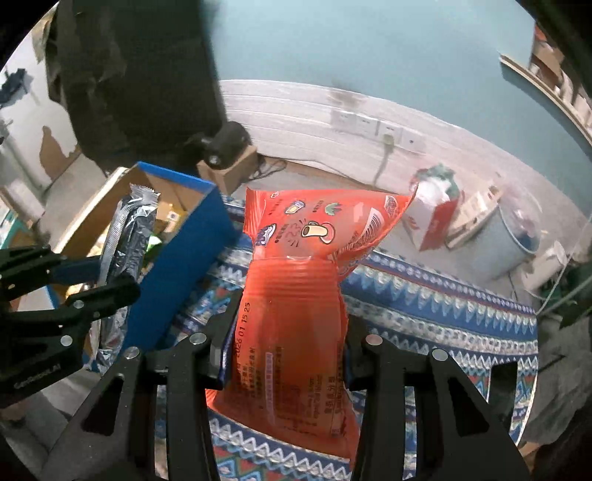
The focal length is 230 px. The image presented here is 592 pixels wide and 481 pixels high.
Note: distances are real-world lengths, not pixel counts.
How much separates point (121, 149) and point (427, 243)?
1.137m

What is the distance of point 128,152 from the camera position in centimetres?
61.1

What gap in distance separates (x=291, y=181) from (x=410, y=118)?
0.567 metres

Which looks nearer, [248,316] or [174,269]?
[248,316]

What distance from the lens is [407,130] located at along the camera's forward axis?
641 mm

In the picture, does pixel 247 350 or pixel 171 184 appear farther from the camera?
pixel 171 184

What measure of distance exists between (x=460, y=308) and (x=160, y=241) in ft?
1.444

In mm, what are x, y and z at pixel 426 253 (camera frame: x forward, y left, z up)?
(751, -531, -54)

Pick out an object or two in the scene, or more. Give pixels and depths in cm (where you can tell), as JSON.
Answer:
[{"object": "small box", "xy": [237, 173], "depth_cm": 94.7}, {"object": "red-and-white carton", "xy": [432, 218], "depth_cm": 60.1}, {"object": "silver pack", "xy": [129, 236], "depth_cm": 11.8}, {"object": "pale bin", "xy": [506, 244]}, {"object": "orange-red snack bag", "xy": [296, 296], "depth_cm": 8.5}]

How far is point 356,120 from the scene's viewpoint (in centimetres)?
71.0

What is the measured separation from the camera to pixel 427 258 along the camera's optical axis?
2.432 ft

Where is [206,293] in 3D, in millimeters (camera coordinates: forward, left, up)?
(320, 120, -81)

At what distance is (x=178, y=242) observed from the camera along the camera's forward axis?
264 mm

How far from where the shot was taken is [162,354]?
0.070 meters

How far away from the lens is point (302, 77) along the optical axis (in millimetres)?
661

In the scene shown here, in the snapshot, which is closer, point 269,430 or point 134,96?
point 269,430

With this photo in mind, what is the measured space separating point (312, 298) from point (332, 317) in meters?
0.011

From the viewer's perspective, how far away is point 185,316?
30.5cm
